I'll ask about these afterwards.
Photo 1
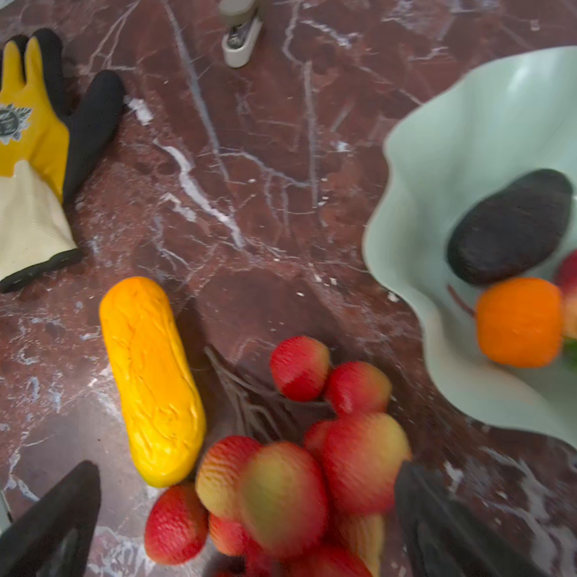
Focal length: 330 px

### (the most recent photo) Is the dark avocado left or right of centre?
right

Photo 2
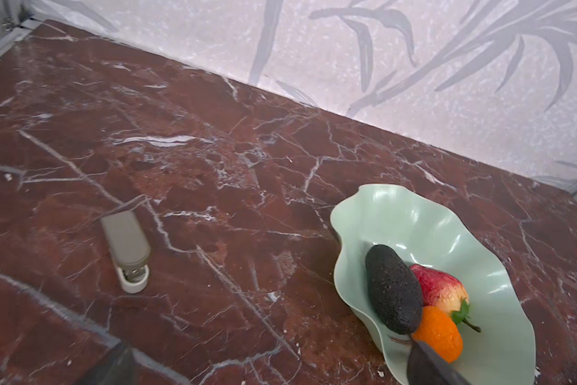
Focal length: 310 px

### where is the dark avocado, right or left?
right

